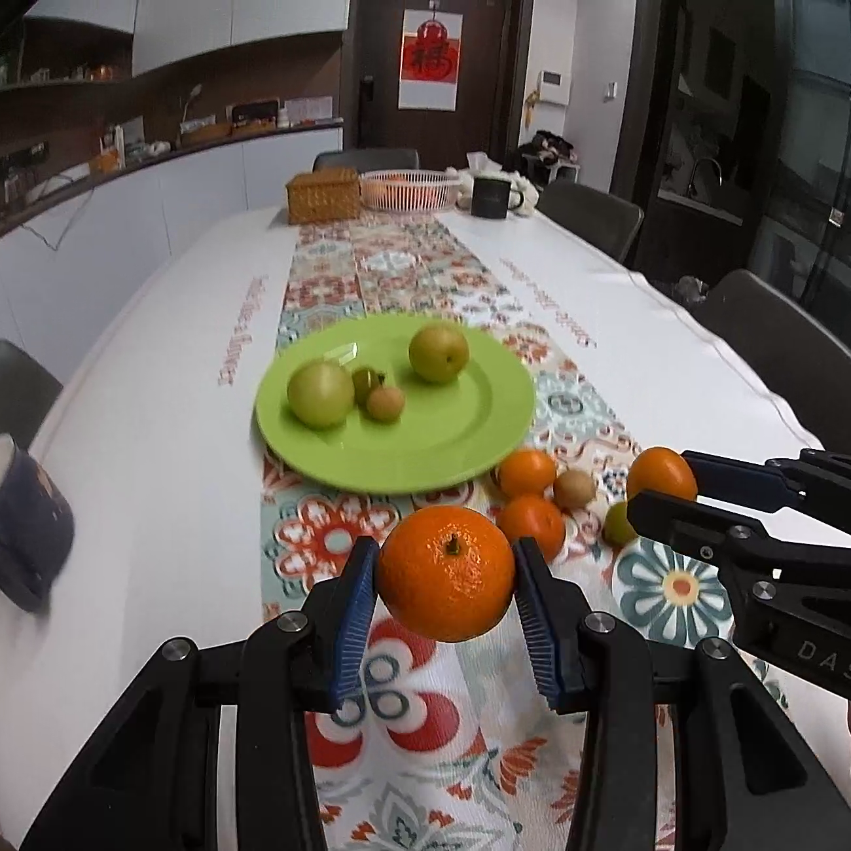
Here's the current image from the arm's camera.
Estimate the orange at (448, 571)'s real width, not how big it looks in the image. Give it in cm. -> About 3.7 centimeters, judging by the image.
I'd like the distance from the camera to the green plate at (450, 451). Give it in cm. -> The depth is 27.0 centimeters.
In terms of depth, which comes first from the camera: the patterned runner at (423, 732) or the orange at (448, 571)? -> That would be the orange.
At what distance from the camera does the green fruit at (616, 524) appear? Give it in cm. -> That's 23.1 centimeters.
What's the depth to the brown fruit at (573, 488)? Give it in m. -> Maybe 0.243 meters.
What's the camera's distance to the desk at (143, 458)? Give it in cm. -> About 26.1 centimeters from the camera.
